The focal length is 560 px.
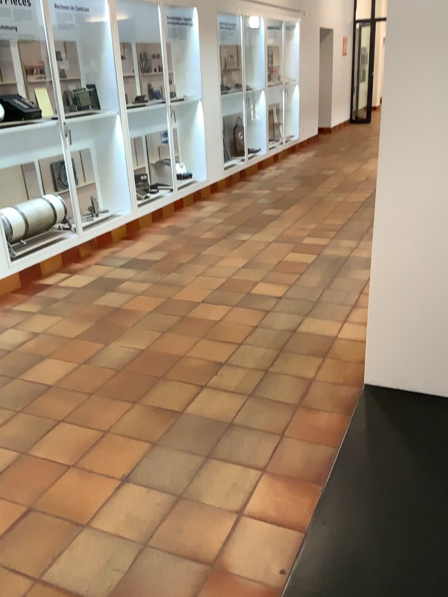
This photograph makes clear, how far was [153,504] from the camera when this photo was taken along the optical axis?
209 centimetres

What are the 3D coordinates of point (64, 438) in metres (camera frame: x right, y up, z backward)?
(-0.71, -0.63, -2.50)

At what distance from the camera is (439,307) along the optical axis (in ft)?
8.13

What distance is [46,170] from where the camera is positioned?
468 cm

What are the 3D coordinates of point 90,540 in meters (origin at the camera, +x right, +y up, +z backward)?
(-0.46, -0.84, -1.93)

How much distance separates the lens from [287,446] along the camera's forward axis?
2.38 metres

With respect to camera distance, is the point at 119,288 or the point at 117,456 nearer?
the point at 117,456

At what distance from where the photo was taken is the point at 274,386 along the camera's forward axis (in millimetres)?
2837

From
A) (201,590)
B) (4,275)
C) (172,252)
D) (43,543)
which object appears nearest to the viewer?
(201,590)

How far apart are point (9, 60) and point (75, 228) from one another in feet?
4.66

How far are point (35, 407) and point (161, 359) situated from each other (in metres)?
0.72

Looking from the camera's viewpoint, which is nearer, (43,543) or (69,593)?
(69,593)

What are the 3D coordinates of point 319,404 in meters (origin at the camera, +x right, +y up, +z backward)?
(0.45, -0.51, -2.66)

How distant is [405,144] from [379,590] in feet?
5.47

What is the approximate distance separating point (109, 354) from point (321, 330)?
128 cm

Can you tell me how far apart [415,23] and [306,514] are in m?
1.89

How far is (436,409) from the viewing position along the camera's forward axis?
8.36 feet

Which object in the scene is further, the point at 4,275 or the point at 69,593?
the point at 4,275

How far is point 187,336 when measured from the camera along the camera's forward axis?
3.41m

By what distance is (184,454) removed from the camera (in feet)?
7.73

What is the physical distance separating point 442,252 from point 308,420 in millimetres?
948

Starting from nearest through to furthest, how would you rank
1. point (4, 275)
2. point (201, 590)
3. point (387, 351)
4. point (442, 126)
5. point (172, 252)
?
point (201, 590) < point (442, 126) < point (387, 351) < point (4, 275) < point (172, 252)

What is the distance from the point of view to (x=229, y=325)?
11.5 ft
